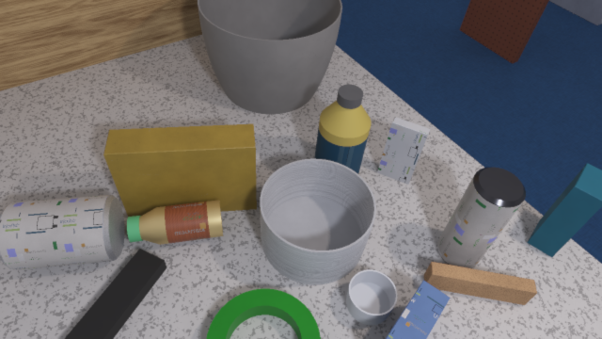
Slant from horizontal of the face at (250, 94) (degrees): 76
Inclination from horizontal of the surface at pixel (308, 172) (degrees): 90
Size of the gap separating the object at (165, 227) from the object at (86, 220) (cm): 1
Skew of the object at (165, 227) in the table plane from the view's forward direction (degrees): 74
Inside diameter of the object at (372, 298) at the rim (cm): 5
